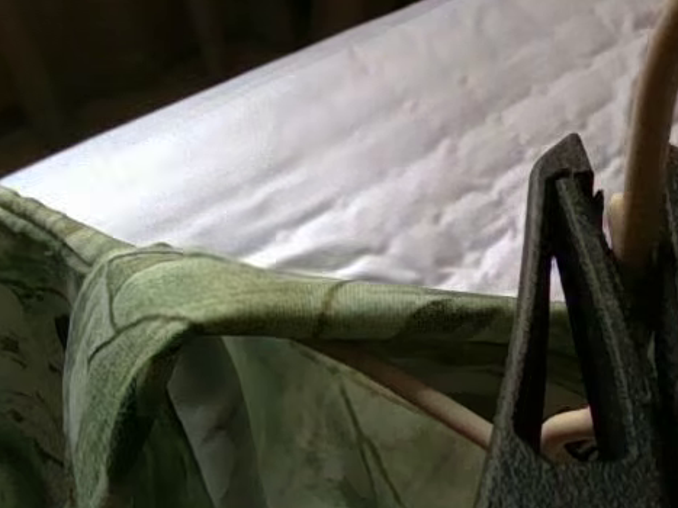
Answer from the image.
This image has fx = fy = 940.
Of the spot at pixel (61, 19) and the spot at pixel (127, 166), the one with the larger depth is the spot at pixel (61, 19).
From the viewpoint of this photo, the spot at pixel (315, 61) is 106 centimeters away.
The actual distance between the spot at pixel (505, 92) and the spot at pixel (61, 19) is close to 120 centimeters.
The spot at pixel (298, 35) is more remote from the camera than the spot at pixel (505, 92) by 103 centimeters.
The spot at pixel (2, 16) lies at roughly 185 centimeters from the camera.
